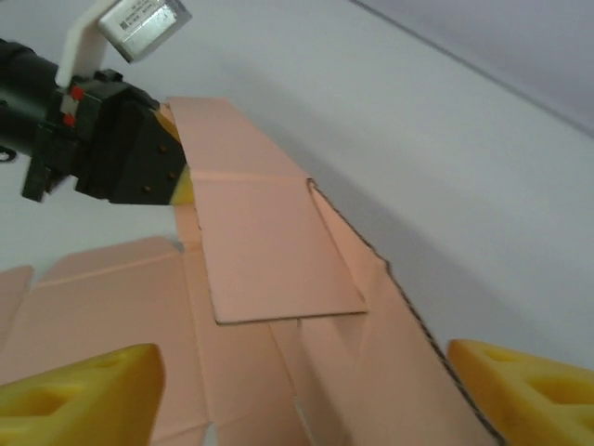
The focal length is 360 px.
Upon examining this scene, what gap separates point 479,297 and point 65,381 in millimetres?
307

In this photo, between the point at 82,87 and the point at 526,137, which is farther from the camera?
the point at 526,137

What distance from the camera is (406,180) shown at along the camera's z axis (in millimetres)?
367

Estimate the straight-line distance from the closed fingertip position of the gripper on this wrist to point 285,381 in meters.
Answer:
0.181

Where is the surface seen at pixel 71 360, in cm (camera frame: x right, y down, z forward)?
(-16.2, 9.9, 25.5)

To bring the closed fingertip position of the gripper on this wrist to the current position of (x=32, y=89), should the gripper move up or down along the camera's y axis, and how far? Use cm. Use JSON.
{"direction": "up", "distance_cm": 10.2}

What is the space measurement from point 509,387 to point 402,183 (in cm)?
31.0

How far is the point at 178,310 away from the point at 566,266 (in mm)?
341

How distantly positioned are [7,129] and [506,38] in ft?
1.668

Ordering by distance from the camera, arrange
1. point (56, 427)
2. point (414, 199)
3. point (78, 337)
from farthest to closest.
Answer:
point (414, 199)
point (78, 337)
point (56, 427)

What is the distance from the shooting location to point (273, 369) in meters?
0.262

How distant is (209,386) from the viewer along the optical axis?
0.831ft

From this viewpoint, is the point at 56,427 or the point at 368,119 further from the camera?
the point at 368,119

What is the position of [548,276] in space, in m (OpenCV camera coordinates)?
(0.222, 0.048, 0.320)

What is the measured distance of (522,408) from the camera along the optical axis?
2.57 inches

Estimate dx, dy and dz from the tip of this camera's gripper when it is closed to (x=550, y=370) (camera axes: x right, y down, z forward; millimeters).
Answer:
(51, -5, -20)

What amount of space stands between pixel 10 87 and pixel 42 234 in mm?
172

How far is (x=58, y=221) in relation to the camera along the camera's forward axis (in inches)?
12.41

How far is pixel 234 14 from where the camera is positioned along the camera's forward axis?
0.509m

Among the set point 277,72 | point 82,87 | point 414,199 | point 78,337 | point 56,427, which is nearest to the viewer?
point 56,427

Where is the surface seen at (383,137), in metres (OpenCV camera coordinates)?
(0.093, -0.092, 0.397)

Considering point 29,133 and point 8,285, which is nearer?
point 29,133

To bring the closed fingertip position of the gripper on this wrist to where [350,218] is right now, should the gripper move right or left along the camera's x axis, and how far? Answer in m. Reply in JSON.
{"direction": "right", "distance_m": 0.047}

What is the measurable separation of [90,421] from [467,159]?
40.4 cm

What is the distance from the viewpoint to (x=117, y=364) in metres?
0.079

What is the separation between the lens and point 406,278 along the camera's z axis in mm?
310

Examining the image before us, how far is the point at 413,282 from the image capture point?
307 mm
